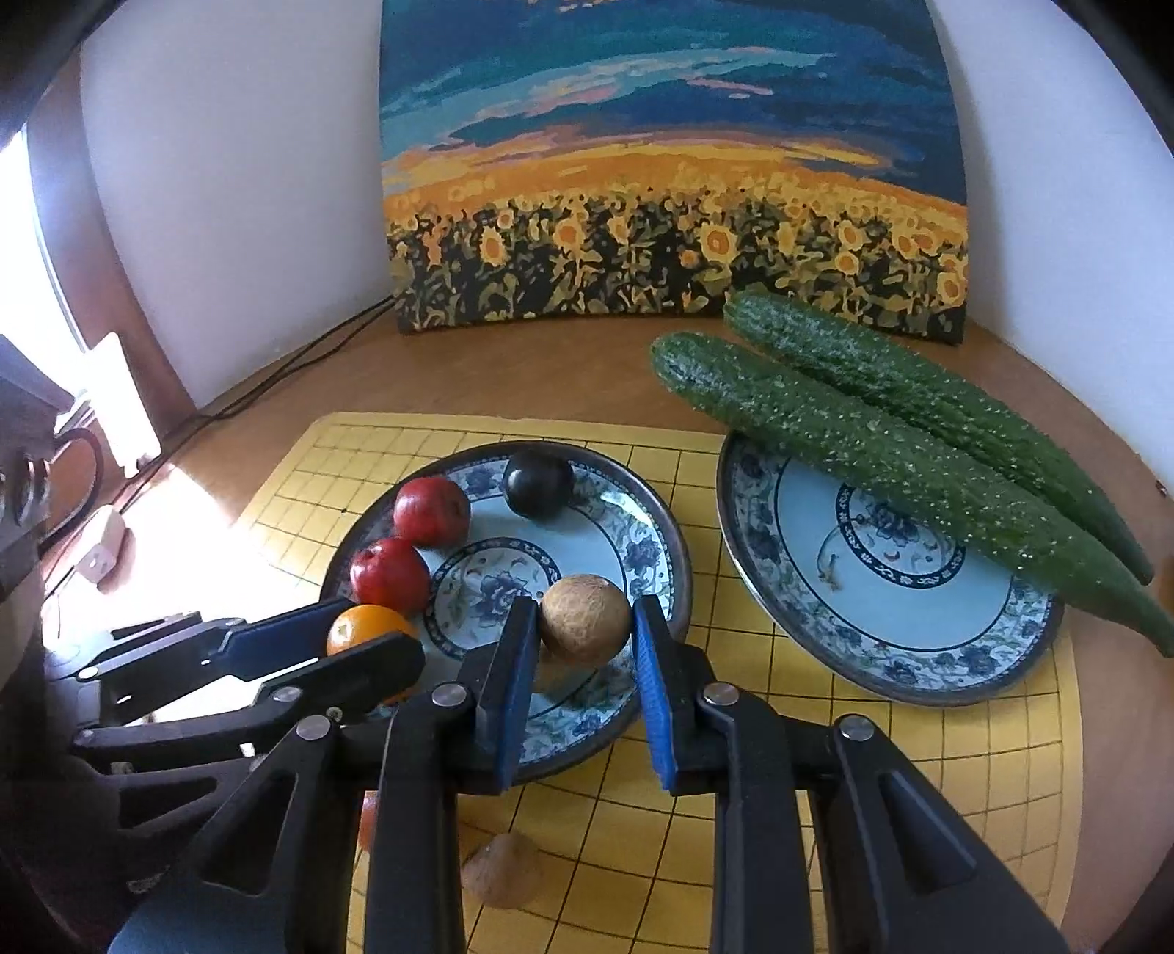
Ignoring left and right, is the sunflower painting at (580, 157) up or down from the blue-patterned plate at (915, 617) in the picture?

Up

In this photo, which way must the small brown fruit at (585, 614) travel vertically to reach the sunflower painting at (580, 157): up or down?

Up

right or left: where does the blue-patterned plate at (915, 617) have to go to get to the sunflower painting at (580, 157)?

Left

